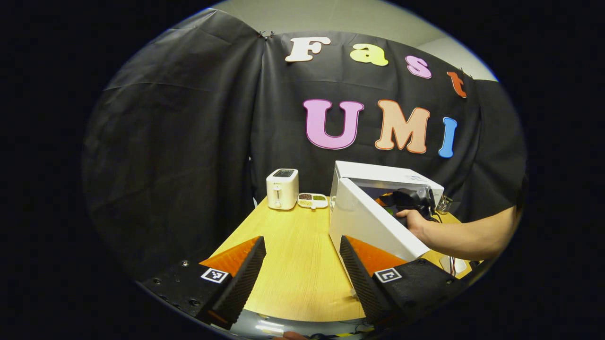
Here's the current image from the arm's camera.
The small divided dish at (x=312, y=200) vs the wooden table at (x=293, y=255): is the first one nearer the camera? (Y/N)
N
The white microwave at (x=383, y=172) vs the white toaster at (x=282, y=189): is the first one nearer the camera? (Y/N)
Y
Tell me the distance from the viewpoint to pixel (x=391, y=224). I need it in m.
Somewhere near 0.196 m.
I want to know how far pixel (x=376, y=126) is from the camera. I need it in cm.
Its depth is about 69.1 cm.
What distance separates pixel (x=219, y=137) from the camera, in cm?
Roughly 62.0 cm from the viewpoint.
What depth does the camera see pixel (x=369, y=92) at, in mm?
645 mm or so.
